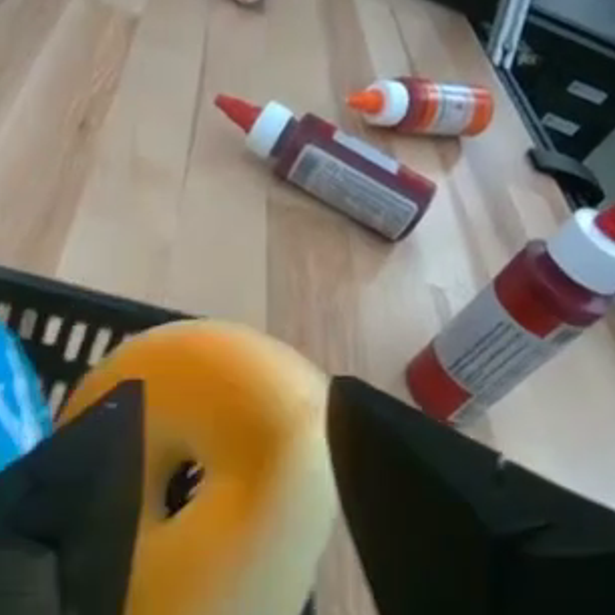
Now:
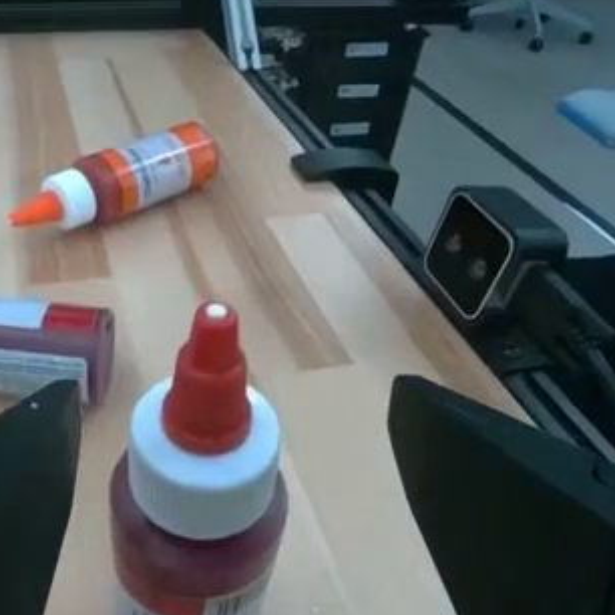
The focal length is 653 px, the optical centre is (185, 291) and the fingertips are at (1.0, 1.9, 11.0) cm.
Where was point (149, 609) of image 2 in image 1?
[516, 322]
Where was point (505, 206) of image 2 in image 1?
out of view
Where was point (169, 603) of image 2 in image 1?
[536, 320]
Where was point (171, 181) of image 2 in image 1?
[454, 123]
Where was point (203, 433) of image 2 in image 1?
out of view
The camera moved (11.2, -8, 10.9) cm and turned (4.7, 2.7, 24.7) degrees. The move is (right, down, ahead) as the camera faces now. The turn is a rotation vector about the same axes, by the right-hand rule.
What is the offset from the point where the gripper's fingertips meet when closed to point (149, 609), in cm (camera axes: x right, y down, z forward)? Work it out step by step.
In image 1: (516, 322)
Lens distortion: small
With the camera's turn undone = (516, 322) rotated by (-4.7, -2.7, -24.7) degrees = (473, 241)
Parallax in y = 241 - 609 = -368 px
Pixels from centre = 241 - 291 = -50 px
Depth = (focal length * move down - pixels from centre * move ahead) / parallax = (653 * (-8) - (-50) * 10.9) / (-368) = (-5224 - (-545)) / (-368) = -4679 / (-368) = 12.7 cm
Right of the camera = (x - centre x) * depth / focal length = (149 - 185) * 12.7 / 653 = -0.7 cm
Down from the camera = (y - centre y) * depth / focal length = (609 - 291) * 12.7 / 653 = 6.2 cm
From the fingertips = (right, down, depth) - fingertips = (-0.7, 6.2, 12.7) - (1.0, 1.9, 11.0) = (-1.7, 4.3, 1.7) cm
Would the fingertips close on that exact spot? no
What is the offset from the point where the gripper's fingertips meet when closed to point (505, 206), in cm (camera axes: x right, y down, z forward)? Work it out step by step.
In image 1: out of view, so can't triangulate
Depth by eye: about 26.9 cm
Right of the camera: about 13.3 cm
Down from the camera: about -3.6 cm
From the fingertips = (right, down, depth) - fingertips = (13.3, -3.6, 26.9) - (1.0, 1.9, 11.0) = (12.3, -5.5, 15.9) cm
Would the fingertips close on that exact spot? no
